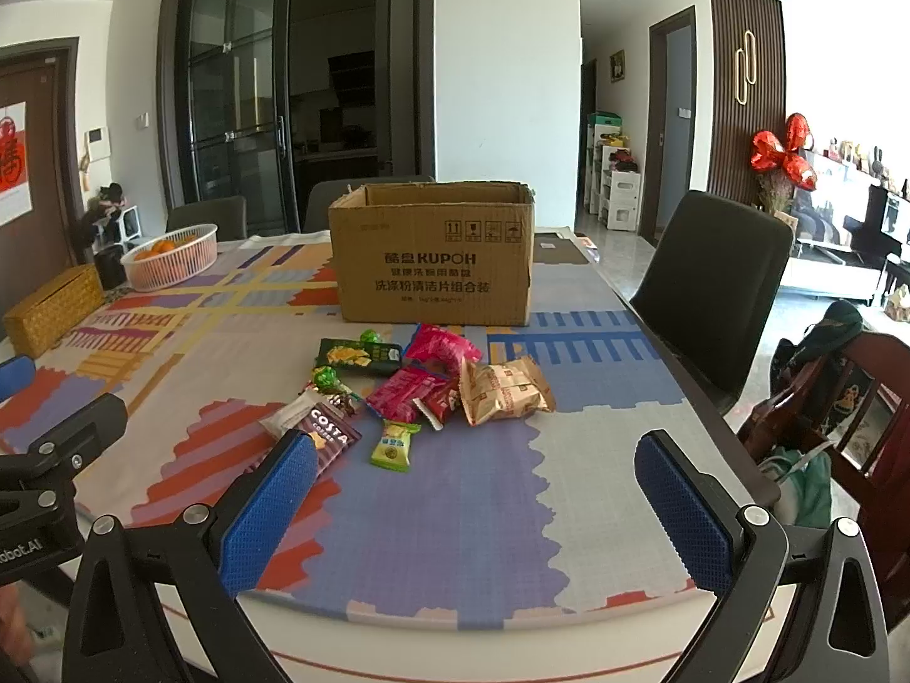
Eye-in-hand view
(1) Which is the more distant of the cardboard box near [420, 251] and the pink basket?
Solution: The pink basket
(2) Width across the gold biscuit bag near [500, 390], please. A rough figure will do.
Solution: 5 centimetres
